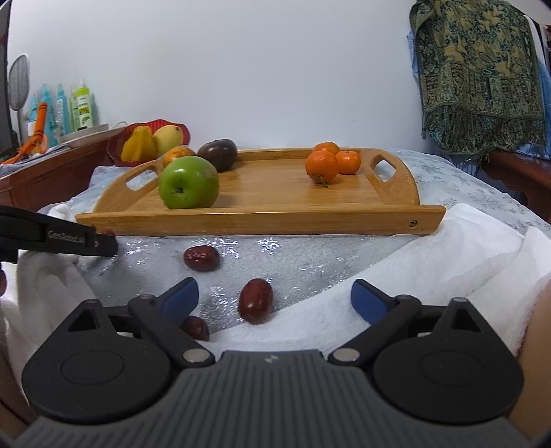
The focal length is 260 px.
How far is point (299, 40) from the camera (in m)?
0.633
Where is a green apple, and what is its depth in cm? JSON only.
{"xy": [188, 182], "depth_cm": 22.0}
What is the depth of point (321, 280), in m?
0.171
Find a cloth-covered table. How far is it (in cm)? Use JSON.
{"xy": [465, 183], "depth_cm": 32.9}
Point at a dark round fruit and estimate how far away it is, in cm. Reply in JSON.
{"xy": [218, 154], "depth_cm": 37.4}
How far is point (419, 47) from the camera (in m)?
0.564
